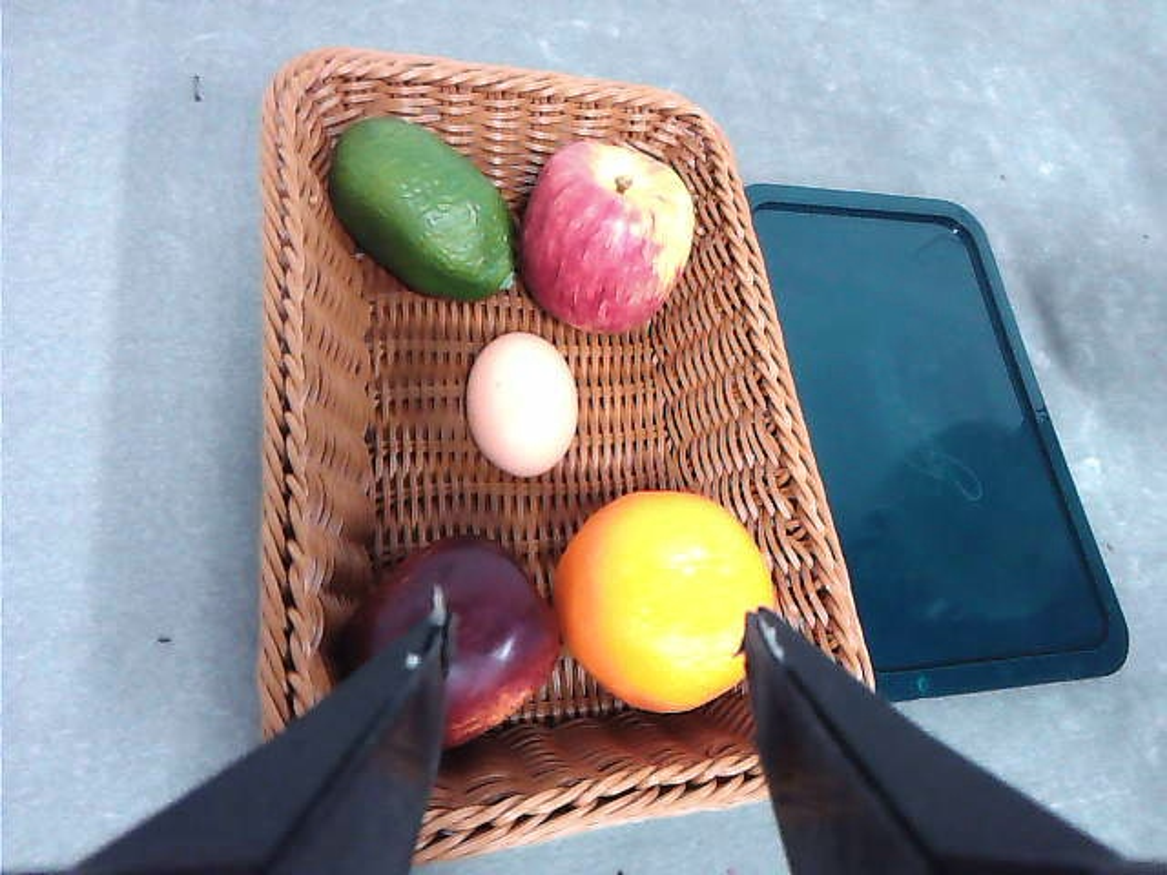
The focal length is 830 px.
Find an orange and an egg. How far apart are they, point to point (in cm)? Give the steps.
Orange: pixel (662, 575), depth ~ 27.7 cm
Egg: pixel (520, 391), depth ~ 31.2 cm
Difference across the image ~ 8.2 cm
Depth difference = 31.2 - 27.7 = 3.5 cm
Total distance = sqrt(difference across the image**2 + depth difference**2) = sqrt(8.2**2 + 3.5**2) = 8.9 cm
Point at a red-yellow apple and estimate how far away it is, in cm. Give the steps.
Location: (609, 210)
Edge pixels: (565, 319), (643, 154)
Size in pixels = sqrt((643 - 565)**2 + (319 - 154)**2) = 183 px
Real size ~ 7.6 cm
Depth = focal length * real size / size in pixels = 830 * 7.6 / 183 = 34.5 cm
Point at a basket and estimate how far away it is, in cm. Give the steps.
Location: (374, 473)
Edge pixels: (263, 395), (782, 349)
Size in pixels = sqrt((782 - 263)**2 + (395 - 349)**2) = 521 px
Real size ~ 19.8 cm
Depth = focal length * real size / size in pixels = 830 * 19.8 / 521 = 31.5 cm
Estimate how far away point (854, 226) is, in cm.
46.8
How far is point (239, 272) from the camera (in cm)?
35.4
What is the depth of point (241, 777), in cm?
8.1
